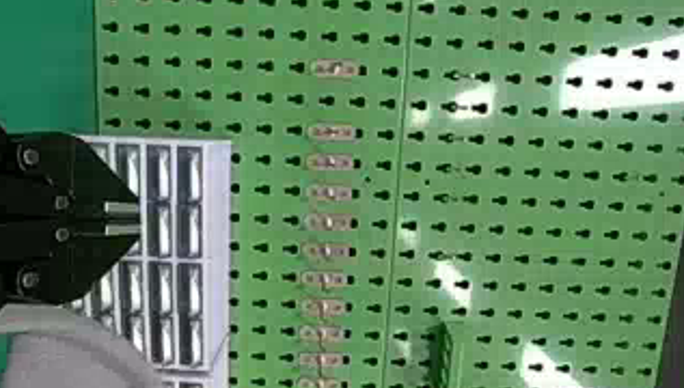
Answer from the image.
(1) How far from pixel x=292, y=143 is pixel x=143, y=5, in millimeters?
Solution: 317
(2) Less than 300 millimetres between the lens and pixel x=292, y=143? Reply YES or NO.
Solution: NO.
(3) Using depth, how far is pixel x=516, y=171 from pixel x=672, y=115, in millimeters?
Solution: 266
(4) Can you estimate how far pixel x=546, y=199 is from pixel x=458, y=376, in millimeters?
Solution: 329
(5) In this picture, how far from the camera is pixel x=672, y=115, in millimeters?
Solution: 782
(6) Estimate how far from the lens pixel x=529, y=18 is. (in millimeters)
Solution: 755
(7) Estimate how far from the lens pixel x=143, y=5 is. (in millimeters)
Solution: 733
